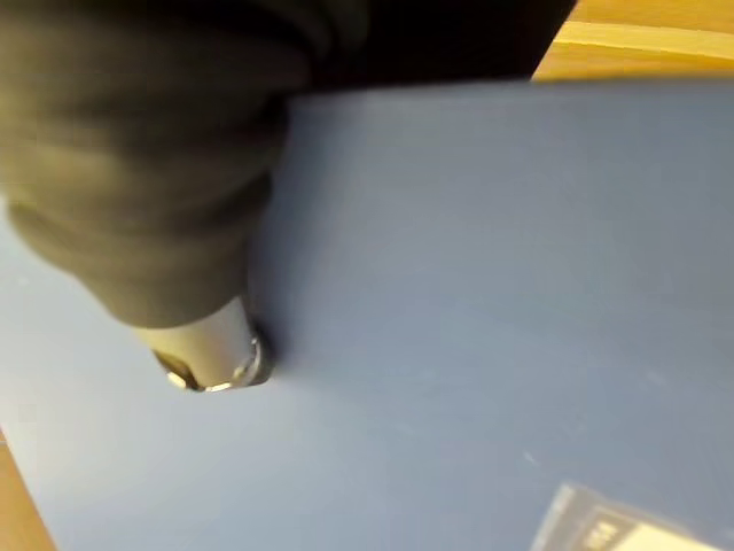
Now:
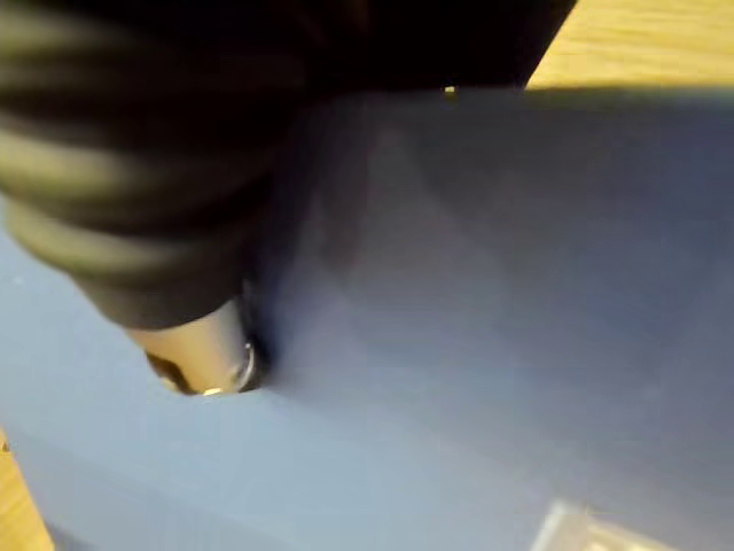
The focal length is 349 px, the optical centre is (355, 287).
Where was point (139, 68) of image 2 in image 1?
on the gripper
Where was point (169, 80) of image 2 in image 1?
on the gripper
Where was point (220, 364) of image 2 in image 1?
moved
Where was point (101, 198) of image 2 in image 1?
on the gripper
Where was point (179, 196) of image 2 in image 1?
on the gripper
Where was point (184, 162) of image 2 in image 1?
on the gripper
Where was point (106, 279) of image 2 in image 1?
on the gripper
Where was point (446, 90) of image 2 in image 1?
on the gripper
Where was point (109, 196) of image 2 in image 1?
on the gripper
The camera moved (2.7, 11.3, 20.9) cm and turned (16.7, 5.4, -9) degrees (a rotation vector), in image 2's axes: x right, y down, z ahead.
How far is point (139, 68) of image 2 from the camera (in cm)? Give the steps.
Match in image 1: it moves with the camera, so can't triangulate
Depth by eye ~ 4.2 cm
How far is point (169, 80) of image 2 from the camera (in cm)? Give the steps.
Match in image 1: it moves with the camera, so can't triangulate
Depth by eye ~ 4.4 cm
